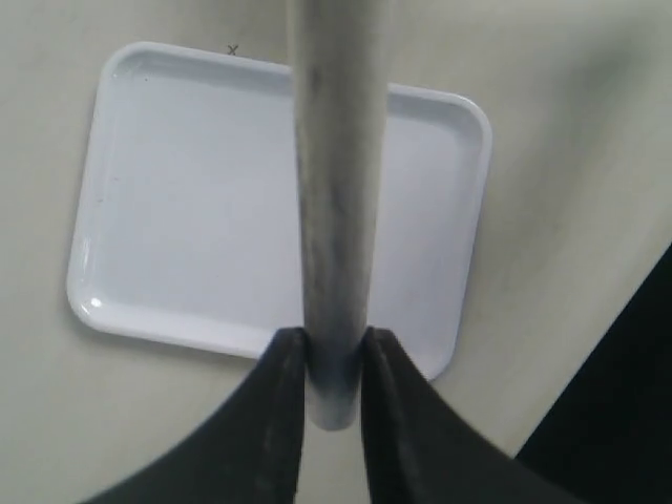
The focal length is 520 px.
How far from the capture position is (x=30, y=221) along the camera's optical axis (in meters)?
0.359

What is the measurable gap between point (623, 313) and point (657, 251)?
4.7 centimetres

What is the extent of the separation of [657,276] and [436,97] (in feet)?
0.622

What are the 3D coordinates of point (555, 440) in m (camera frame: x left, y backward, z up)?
(-0.150, -0.353, -0.143)

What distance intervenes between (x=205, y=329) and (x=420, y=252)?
6.14 inches

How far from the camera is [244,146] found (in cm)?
35.1

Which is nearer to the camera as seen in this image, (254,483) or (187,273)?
(254,483)

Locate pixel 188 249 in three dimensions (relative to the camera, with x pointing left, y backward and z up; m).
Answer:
(0.100, -0.355, -0.014)

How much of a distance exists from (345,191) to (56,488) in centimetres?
39.2

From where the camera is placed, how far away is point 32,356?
363 millimetres

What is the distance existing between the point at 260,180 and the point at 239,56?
0.084 m

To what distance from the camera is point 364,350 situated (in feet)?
0.351

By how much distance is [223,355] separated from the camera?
357mm

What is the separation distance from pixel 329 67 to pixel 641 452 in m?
0.389

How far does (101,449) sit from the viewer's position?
364 millimetres

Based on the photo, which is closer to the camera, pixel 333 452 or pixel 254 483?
pixel 254 483

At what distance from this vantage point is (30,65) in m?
0.355

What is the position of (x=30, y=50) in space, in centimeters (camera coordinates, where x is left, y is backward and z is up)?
(20.6, -35.5, 12.1)

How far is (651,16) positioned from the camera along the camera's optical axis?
340mm

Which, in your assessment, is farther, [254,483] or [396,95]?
[396,95]

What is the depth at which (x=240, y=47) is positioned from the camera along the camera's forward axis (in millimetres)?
350
